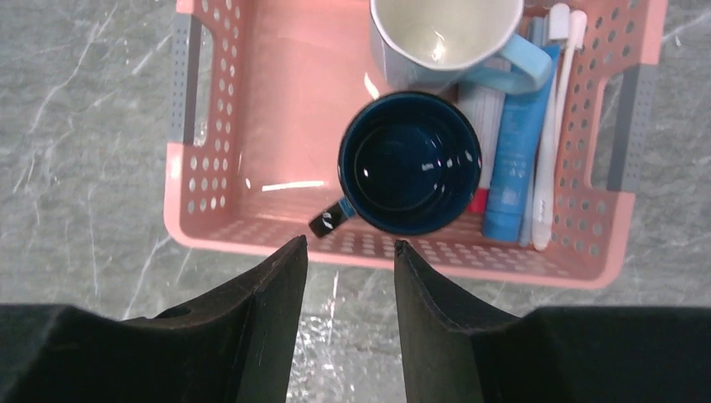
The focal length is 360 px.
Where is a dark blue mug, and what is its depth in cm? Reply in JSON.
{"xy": [411, 150], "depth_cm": 29.7}
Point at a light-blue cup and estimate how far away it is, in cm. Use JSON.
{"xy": [435, 37], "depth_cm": 28.7}
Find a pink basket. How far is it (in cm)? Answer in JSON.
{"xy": [252, 180], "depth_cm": 31.1}
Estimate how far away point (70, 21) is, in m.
0.304
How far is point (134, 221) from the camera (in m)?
0.317
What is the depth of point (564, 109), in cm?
29.3
